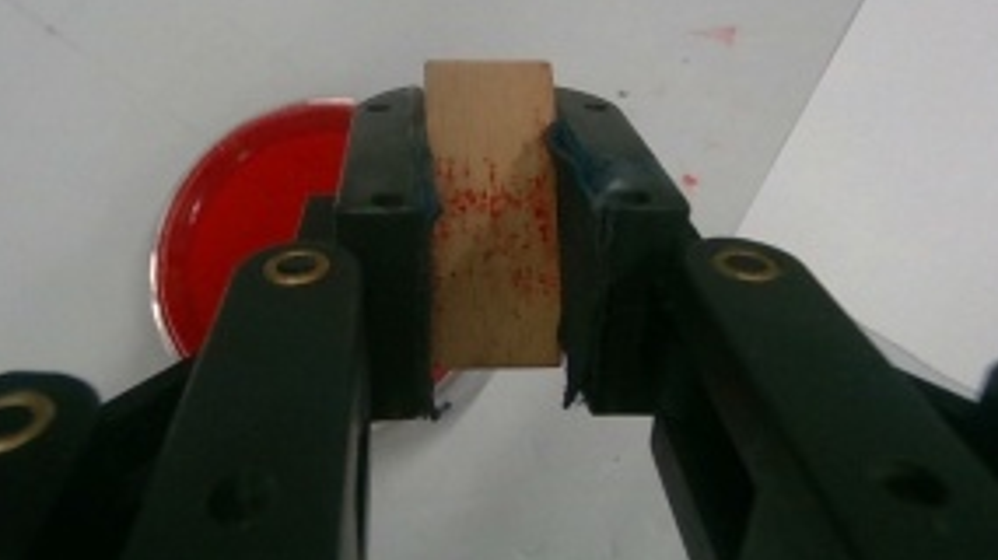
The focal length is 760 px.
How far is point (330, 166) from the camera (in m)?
0.178
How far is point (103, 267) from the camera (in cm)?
18.4
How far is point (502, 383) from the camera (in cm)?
17.6
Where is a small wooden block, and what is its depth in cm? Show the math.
Pixel: (488, 99)
Endpoints: (488, 63), (497, 364)
Span in the image = √((497 - 488)² + (364 - 63)²) = 301 px
Real span ≈ 4.2 cm
Distance = focal length · real span / span in the image = 760 · 4.2 / 301 = 10.6 cm
